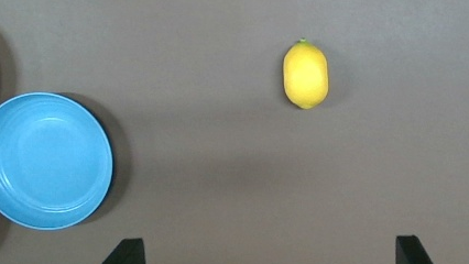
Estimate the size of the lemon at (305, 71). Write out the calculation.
Physical size ~ 8.8 cm
Opposite edges: (305, 40), (305, 108)
Size in pixels = 108 - 40 = 68 px
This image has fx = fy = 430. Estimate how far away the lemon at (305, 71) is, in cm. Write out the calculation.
Distance from the camera = focal length * physical size / size in pixels = 430 * 8.8 / 68 = 55.6 cm
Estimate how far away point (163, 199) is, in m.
0.62
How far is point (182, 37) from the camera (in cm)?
59.8
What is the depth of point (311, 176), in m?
0.61
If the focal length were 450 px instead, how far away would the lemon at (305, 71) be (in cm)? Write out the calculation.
Distance from the camera = focal length * physical size / size in pixels = 450 * 8.8 / 68 = 58.2 cm
